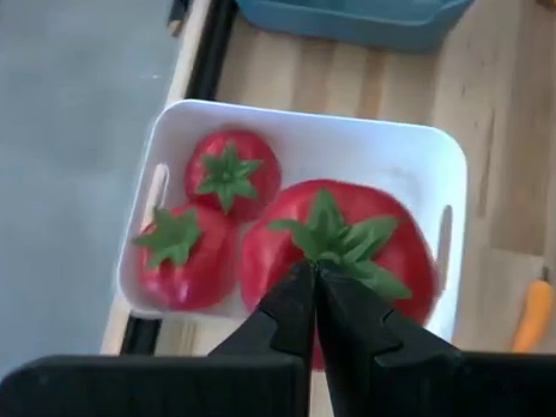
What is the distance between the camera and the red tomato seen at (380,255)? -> 4.6 in
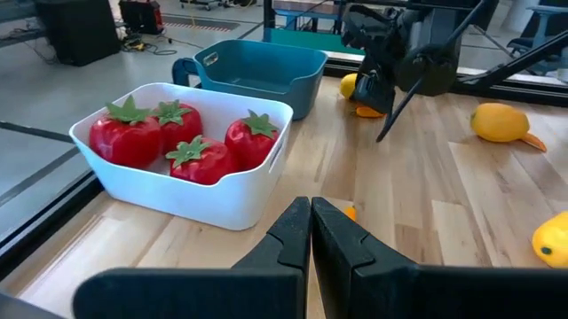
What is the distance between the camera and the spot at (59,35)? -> 112.8 in
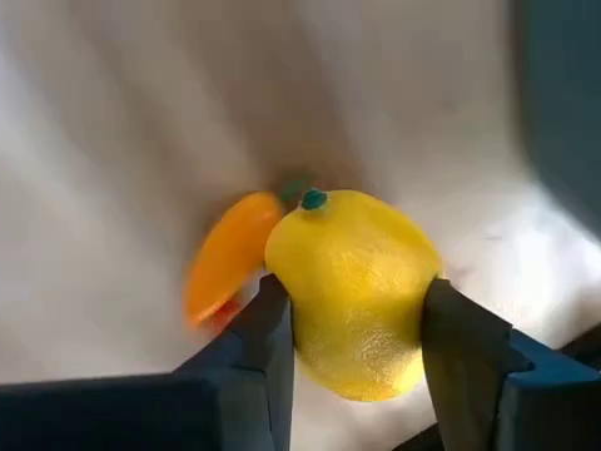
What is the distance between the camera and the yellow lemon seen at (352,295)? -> 3.6 in
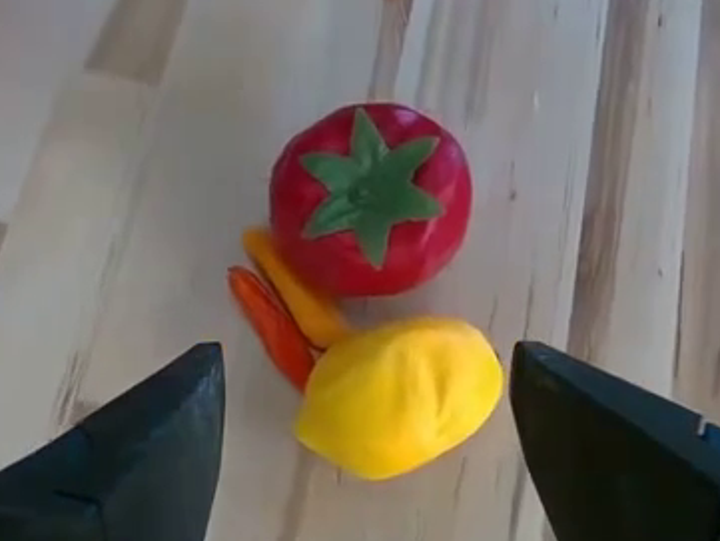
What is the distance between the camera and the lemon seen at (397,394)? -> 7.8 in
